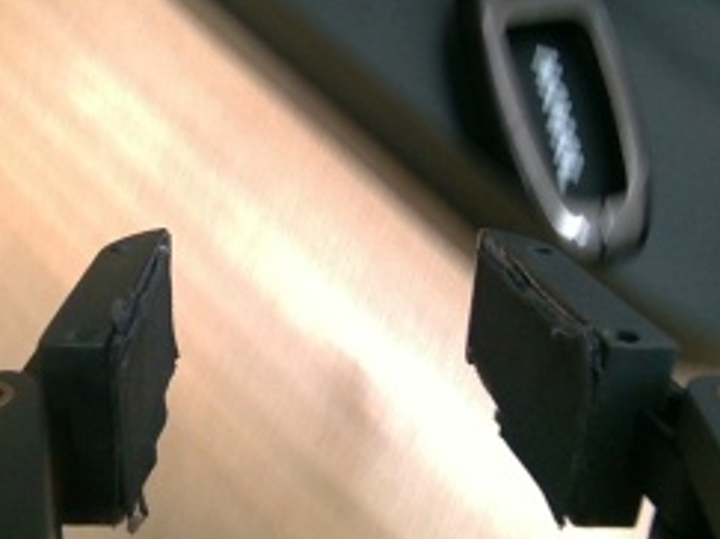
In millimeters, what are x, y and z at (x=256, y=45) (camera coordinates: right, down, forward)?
(-30, -65, 183)

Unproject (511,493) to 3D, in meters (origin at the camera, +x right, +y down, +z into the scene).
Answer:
(0.035, 0.053, 0.161)

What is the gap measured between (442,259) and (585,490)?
101mm

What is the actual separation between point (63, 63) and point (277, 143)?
0.217ft

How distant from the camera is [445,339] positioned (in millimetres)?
168

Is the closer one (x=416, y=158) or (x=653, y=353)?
(x=653, y=353)

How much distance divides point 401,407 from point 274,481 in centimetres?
3.6

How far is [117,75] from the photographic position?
0.571ft

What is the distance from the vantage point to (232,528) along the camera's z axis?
0.148 meters

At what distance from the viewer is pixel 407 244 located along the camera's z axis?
174mm

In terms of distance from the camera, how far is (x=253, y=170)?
6.80 inches

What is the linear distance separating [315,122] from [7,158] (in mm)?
85

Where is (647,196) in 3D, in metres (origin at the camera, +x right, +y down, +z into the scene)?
(0.071, -0.018, 0.172)

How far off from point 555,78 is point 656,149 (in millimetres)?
38

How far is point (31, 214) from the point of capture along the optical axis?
0.160 metres

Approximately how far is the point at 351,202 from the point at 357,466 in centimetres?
6.7

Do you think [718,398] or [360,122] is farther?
[360,122]

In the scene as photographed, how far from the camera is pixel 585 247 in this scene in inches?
6.36

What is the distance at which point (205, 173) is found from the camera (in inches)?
6.71

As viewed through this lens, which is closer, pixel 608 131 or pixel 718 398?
pixel 718 398

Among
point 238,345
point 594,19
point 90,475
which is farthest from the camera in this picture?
point 594,19

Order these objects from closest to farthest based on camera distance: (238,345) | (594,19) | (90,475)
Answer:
1. (90,475)
2. (238,345)
3. (594,19)

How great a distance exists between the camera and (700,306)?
0.181 metres
